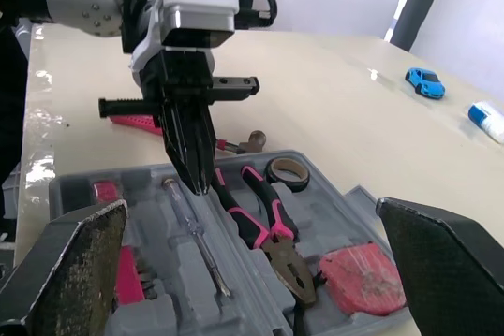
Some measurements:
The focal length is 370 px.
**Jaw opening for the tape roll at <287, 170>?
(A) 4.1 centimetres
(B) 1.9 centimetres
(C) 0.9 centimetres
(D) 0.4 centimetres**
(A) 4.1 centimetres

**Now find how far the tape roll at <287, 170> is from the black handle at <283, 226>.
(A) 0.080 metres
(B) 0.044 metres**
(A) 0.080 metres

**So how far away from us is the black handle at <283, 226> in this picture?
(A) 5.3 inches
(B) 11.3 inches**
(B) 11.3 inches

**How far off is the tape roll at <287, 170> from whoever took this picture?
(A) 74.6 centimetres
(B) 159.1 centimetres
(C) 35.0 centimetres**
(C) 35.0 centimetres

